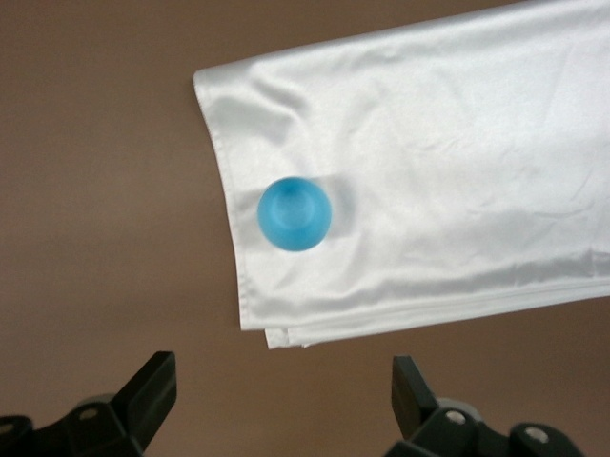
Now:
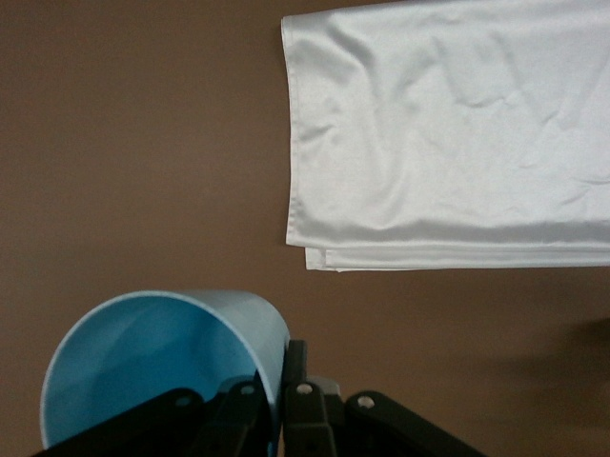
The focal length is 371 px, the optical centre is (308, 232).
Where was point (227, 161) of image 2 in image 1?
[157, 242]
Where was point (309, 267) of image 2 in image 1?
[271, 346]
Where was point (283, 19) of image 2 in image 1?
[195, 75]
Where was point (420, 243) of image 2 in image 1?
[389, 304]
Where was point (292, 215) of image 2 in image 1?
[243, 296]
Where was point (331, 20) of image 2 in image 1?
[253, 70]
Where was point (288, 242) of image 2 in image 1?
[243, 327]
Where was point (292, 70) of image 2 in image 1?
[216, 133]
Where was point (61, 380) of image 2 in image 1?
out of view
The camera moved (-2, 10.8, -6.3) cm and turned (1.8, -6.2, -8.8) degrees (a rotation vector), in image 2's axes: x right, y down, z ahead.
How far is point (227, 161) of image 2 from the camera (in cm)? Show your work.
In image 1: (157, 242)
Lens distortion: small
Corrected for the turn = (157, 242) rotated by (-1.8, 6.2, 8.8) degrees = (201, 234)
Parallax in y = 234 - 161 = 73 px
Pixels from centre = 234 - 232 = 2 px
Depth = (focal length * move down - pixels from centre * move ahead) / parallax = (371 * 10.8 - 2 * (-6.3)) / 73 = (4006.8 - (-12.6)) / 73 = 4019.4 / 73 = 55.1 cm
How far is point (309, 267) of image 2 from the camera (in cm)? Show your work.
In image 1: (271, 346)
Lens distortion: small
Corrected for the turn = (271, 346) rotated by (-1.8, 6.2, 8.8) degrees = (293, 354)
Parallax in y = 354 - 267 = 87 px
Pixels from centre = 354 - 232 = 122 px
Depth = (focal length * move down - pixels from centre * move ahead) / parallax = (371 * 10.8 - 122 * (-6.3)) / 87 = (4006.8 - (-768.6)) / 87 = 4775.4 / 87 = 54.9 cm
